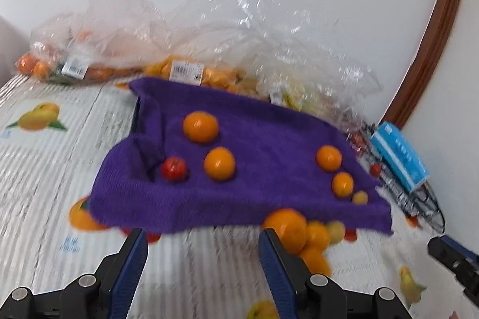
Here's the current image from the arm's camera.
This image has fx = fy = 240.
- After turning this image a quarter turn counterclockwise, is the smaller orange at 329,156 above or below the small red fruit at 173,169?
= above
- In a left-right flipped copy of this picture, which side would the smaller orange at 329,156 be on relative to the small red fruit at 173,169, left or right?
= left
